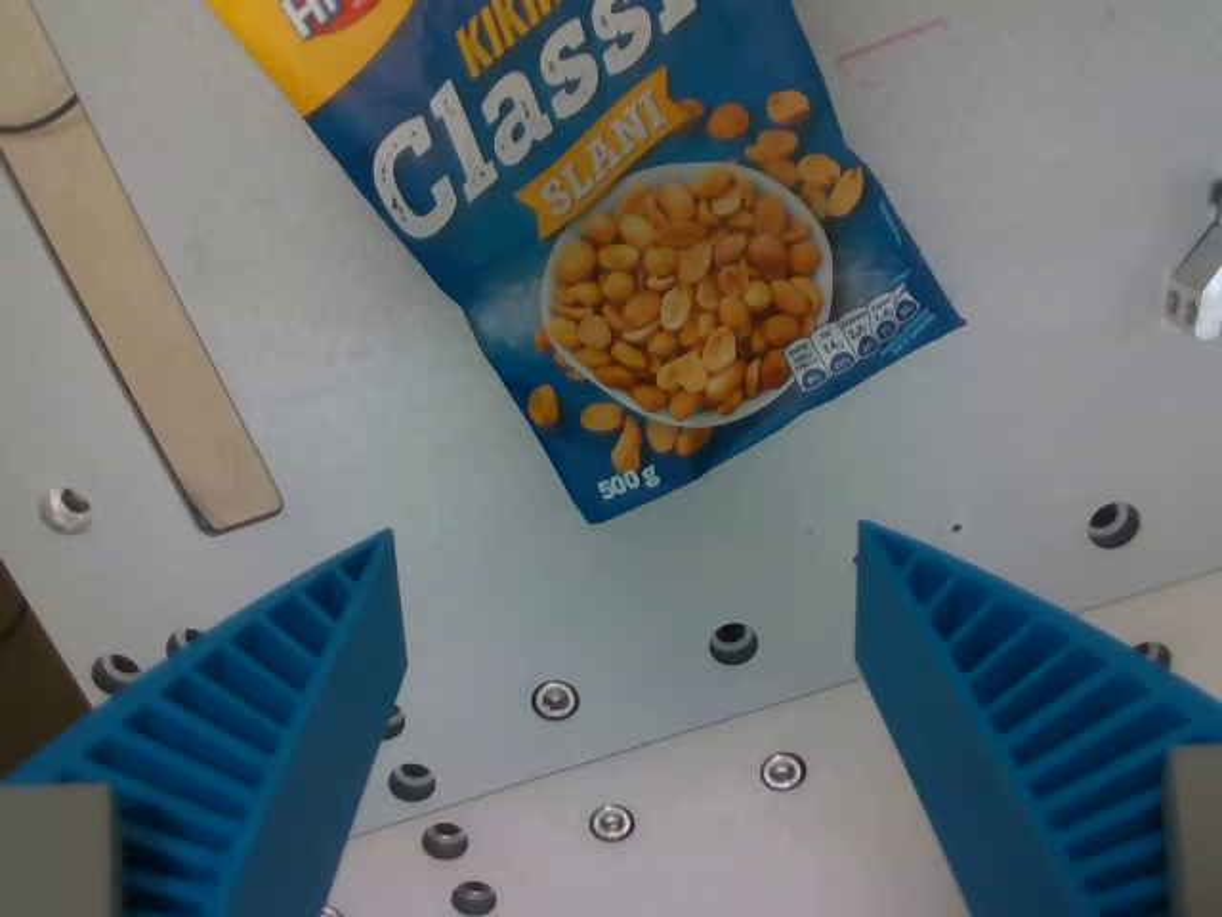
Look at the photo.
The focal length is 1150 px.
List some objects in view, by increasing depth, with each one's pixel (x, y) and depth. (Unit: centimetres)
- blue peanut bag: [657, 224]; 34.9 cm
- wooden strip: [65, 178]; 37.1 cm

